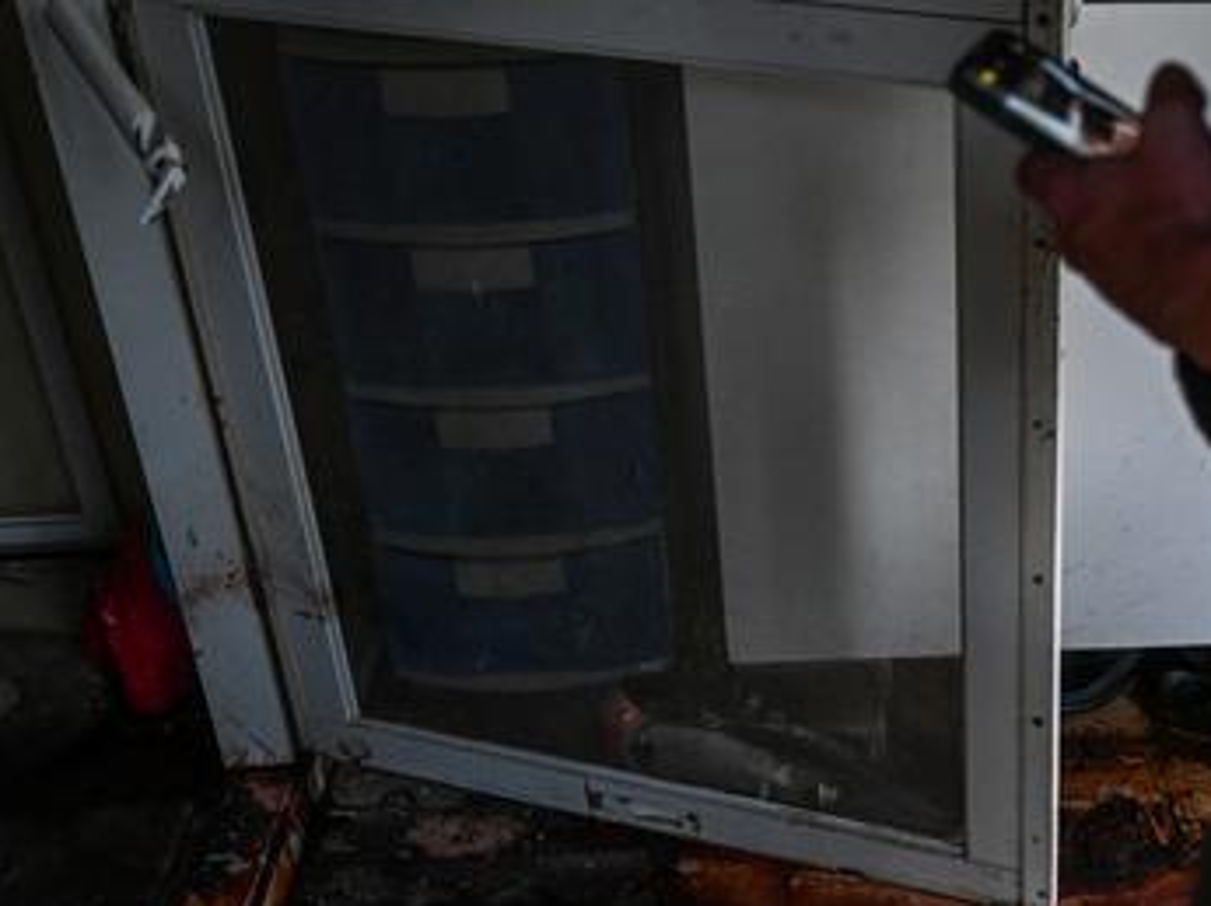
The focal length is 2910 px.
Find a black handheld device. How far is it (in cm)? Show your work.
Location: (1044, 99)
Opposite edges: (960, 61), (1135, 141)
Size in pixels = √((1135 - 960)² + (141 - 61)²) = 192 px
True size ≈ 12.9 cm
Depth = focal length × true size / size in pixels = 2910 × 12.9 / 192 = 195.5 cm
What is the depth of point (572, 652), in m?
3.348
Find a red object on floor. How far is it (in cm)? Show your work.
Location: (141, 634)
Opposite edges: (124, 540), (159, 715)
Size in pixels = √((159 - 124)² + (715 - 540)²) = 178 px
True size ≈ 22.0 cm
Depth = focal length × true size / size in pixels = 2910 × 22.0 / 178 = 359.7 cm
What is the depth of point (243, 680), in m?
3.419
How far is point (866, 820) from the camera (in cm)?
324.8
